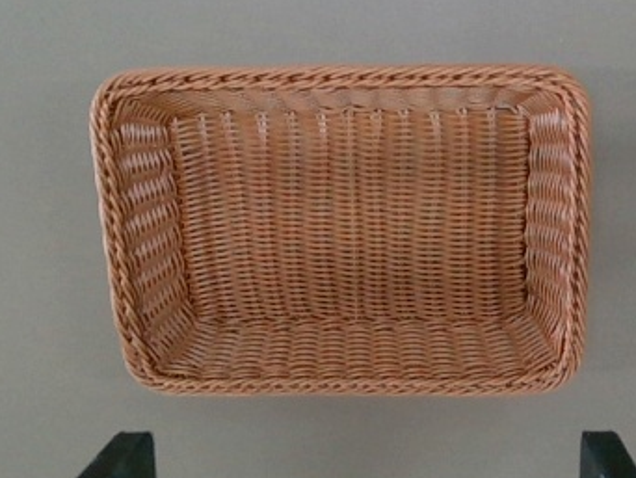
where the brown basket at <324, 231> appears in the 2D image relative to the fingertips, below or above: above
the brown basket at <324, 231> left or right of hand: left
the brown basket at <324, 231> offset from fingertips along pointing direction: 399mm
